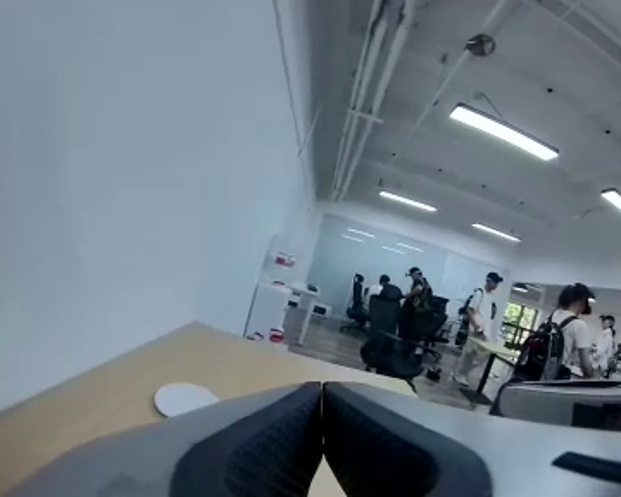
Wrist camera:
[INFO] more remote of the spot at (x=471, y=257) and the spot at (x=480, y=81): spot at (x=471, y=257)
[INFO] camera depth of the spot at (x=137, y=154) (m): 0.50
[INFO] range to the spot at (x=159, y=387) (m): 0.54
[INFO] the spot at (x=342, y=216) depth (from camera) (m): 4.38
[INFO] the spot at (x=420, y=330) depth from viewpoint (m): 2.46
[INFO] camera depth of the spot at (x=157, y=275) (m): 0.71
